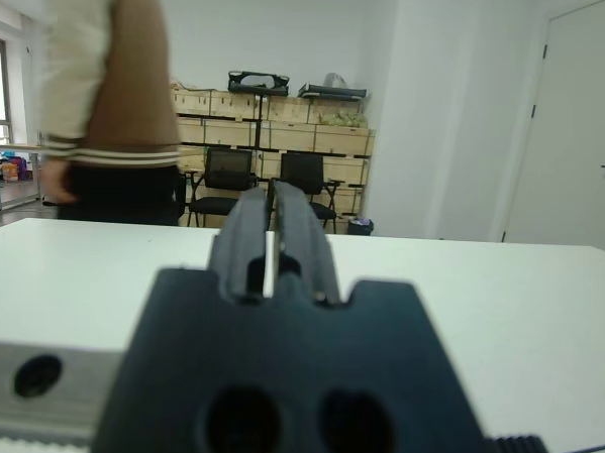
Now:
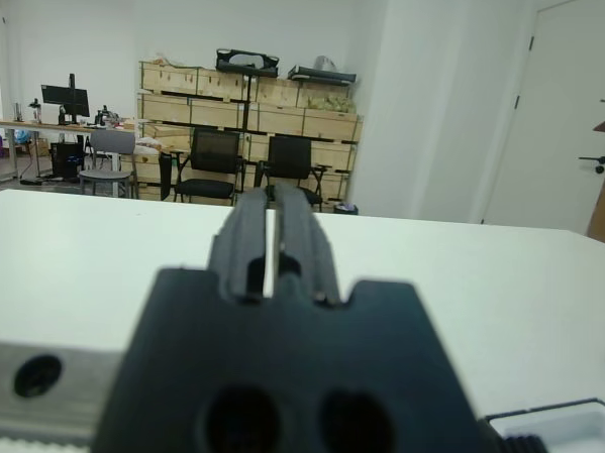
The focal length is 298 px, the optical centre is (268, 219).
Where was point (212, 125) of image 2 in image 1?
[225, 144]
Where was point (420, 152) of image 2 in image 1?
[435, 165]
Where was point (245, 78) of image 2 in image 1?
[257, 97]
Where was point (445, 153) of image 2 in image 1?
[461, 165]
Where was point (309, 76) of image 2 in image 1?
[319, 93]
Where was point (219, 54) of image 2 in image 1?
[231, 76]
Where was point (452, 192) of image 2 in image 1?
[471, 204]
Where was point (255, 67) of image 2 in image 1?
[265, 86]
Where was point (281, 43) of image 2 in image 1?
[293, 63]
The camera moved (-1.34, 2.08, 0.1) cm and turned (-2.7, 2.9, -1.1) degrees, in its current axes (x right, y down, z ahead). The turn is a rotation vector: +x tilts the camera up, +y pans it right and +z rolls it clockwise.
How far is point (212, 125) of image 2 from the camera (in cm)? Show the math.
Same point in image 1: (225, 144)
Lens distortion: small
Corrected for the turn = (225, 144) rotated by (2.7, -2.9, 1.1) degrees = (210, 127)
Shift in x = 210 - 212 = -2 px, too small to triangulate
Depth ≈ 288.5 cm
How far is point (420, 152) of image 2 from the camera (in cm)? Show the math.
Same point in image 1: (435, 165)
Lens distortion: small
Corrected for the turn = (435, 165) rotated by (2.7, -2.9, 1.1) degrees = (418, 155)
Shift in y = 155 - 152 = 3 px, too small to triangulate
Depth ≈ 255.7 cm
